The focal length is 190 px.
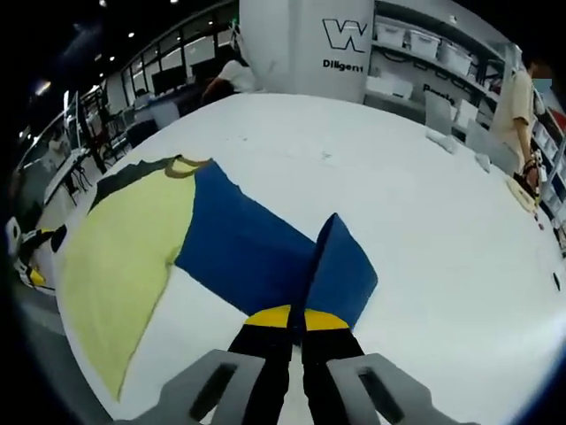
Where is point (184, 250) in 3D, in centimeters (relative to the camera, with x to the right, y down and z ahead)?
(-13.8, 3.6, 20.7)

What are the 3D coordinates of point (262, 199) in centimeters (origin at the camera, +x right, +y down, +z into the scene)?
(-4.6, -3.3, 27.5)

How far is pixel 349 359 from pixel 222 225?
0.725 ft

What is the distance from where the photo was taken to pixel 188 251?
206 millimetres

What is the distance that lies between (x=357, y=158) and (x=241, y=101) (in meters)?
0.69

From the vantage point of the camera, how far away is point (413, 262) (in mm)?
203

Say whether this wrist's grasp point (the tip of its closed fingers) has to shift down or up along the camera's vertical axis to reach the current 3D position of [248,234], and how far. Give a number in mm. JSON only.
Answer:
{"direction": "up", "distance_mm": 39}

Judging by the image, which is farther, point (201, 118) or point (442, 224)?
point (201, 118)

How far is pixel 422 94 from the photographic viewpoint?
4.872 ft

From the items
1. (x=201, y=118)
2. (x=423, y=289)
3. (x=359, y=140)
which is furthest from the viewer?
(x=201, y=118)

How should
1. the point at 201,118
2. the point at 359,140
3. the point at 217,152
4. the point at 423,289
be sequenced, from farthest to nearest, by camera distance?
the point at 201,118
the point at 359,140
the point at 217,152
the point at 423,289

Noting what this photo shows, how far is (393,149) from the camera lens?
16.03 inches

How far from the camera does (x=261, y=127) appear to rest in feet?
1.53

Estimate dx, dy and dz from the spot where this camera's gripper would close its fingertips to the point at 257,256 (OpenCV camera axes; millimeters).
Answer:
(-52, -15, 84)

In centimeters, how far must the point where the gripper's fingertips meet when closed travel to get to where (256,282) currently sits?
8.1

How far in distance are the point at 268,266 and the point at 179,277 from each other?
112 millimetres

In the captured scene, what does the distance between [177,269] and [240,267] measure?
87 millimetres

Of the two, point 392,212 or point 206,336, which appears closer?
point 206,336

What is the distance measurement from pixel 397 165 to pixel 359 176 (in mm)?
124

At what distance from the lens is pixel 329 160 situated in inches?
13.76

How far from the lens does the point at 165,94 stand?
1.77m

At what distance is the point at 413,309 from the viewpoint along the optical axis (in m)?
0.16

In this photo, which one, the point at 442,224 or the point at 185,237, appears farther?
the point at 442,224

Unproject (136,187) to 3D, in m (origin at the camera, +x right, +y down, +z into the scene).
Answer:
(-0.354, -0.078, 0.308)

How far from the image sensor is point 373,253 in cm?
21.5

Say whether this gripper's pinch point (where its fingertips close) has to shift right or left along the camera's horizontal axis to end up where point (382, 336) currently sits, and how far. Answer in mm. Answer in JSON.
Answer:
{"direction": "right", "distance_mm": 80}

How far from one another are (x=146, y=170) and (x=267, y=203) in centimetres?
35.4
